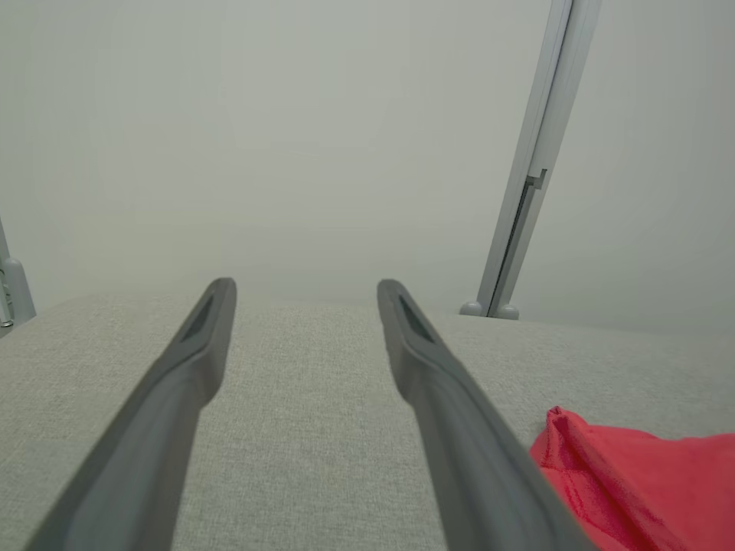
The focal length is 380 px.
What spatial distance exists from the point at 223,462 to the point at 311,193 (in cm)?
52.1

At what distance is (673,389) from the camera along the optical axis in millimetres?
370

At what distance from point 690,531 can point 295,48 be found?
2.232ft

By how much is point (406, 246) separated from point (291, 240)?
0.22 meters

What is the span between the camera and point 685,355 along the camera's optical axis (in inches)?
17.20

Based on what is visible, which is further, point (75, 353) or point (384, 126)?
point (384, 126)

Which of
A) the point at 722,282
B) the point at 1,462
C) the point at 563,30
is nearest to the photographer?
the point at 1,462

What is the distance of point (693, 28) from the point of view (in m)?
0.59

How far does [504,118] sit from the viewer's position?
638 mm

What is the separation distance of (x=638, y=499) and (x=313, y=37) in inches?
25.65

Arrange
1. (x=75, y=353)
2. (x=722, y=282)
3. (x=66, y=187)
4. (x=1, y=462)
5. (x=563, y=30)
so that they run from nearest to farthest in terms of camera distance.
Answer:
(x=1, y=462)
(x=75, y=353)
(x=563, y=30)
(x=66, y=187)
(x=722, y=282)

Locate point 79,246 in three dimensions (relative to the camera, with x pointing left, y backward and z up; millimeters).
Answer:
(605, -716, 61)

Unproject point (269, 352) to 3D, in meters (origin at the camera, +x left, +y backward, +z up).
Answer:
(0.093, -0.350, -0.073)

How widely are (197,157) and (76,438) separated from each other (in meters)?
0.54

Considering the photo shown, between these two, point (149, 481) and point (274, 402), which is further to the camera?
point (274, 402)

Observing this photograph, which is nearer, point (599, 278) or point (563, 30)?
point (563, 30)

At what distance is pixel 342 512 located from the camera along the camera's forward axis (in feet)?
0.72

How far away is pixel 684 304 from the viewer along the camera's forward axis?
0.79 meters

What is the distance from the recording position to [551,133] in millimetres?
651

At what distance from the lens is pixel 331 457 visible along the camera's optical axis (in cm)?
25.3

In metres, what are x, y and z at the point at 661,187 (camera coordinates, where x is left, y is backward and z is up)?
(-0.502, -0.692, 0.151)

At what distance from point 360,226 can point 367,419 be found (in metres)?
0.47

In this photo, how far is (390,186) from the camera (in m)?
0.68
